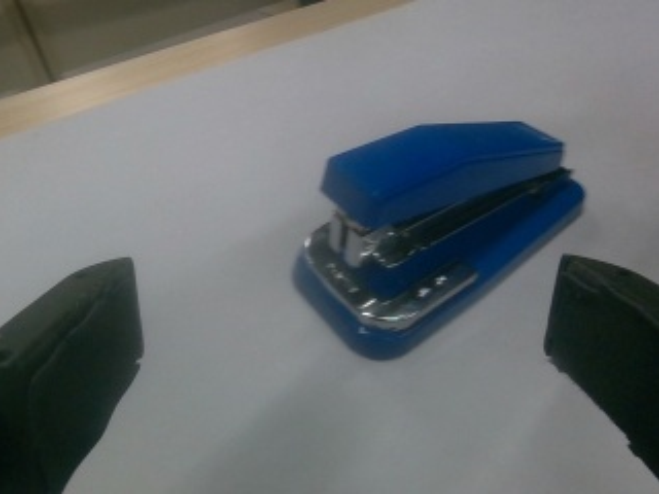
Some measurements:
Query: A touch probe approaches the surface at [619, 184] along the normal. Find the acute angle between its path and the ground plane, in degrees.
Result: 90°
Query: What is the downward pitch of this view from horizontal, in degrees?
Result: 47°
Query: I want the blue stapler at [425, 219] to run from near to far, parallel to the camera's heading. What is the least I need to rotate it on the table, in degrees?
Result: 49°
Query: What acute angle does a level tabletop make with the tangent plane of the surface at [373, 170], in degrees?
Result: 8°
